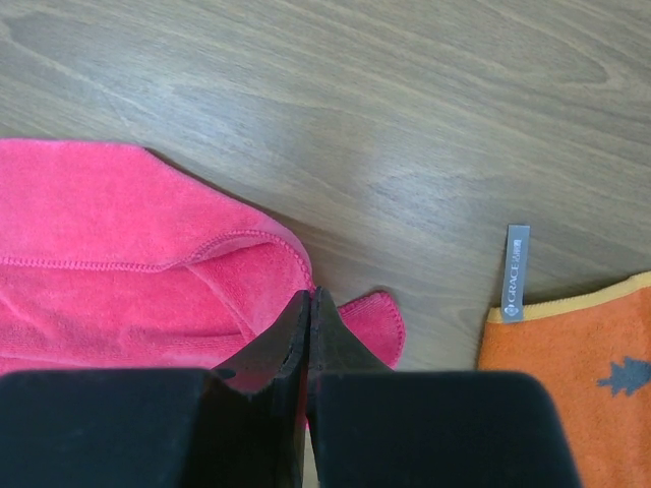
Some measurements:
<question>What depth would a depth sensor at the camera report for pixel (534, 334)?
A) 6.2 inches
B) 9.5 inches
C) 14.7 inches</question>
<answer>B</answer>
<question>is the camera less than 15 inches away from pixel (324, 191)
A) No
B) Yes</question>
<answer>B</answer>
<question>Please tell me the depth of pixel (529, 140) as seen from the camera.
A) 6.6 inches
B) 3.3 inches
C) 9.3 inches
D) 4.7 inches</question>
<answer>C</answer>
